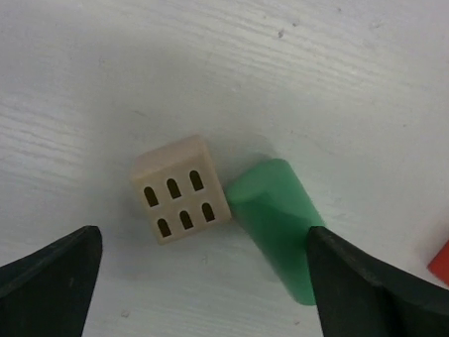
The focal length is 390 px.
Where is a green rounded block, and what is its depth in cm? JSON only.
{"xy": [277, 225], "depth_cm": 14.8}
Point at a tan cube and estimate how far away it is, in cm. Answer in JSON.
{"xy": [180, 189], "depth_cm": 14.1}
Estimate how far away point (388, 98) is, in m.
0.17
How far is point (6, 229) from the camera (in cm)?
16.2
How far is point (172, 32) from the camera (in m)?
0.15
